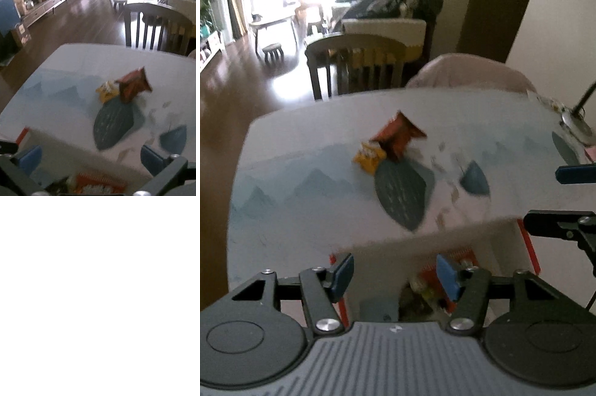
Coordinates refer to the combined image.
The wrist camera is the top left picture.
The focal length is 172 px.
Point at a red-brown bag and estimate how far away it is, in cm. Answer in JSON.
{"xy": [132, 85], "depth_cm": 44.0}
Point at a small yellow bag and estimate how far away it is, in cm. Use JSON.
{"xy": [106, 91], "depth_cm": 47.0}
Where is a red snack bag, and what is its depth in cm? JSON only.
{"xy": [100, 184], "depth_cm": 32.0}
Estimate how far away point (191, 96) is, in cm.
44.4
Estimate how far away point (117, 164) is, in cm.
26.4
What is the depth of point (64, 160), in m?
0.376
